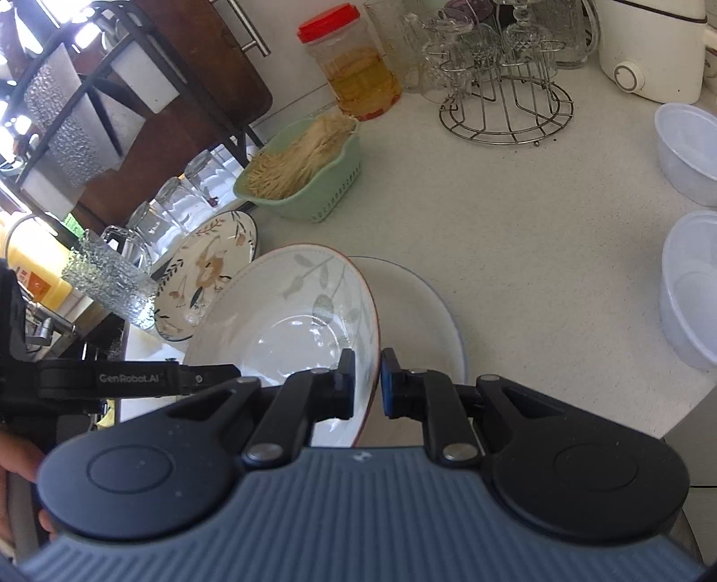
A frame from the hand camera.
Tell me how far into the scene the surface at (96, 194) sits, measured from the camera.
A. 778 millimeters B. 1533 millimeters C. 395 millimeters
C
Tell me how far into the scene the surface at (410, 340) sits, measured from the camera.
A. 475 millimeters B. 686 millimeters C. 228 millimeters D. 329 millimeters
C
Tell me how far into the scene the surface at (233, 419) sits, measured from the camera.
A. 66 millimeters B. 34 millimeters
A
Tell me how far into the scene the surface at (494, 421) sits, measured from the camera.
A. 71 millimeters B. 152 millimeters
A
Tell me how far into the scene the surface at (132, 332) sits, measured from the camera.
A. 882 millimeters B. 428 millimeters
B
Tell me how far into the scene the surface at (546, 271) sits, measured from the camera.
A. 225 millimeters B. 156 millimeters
A
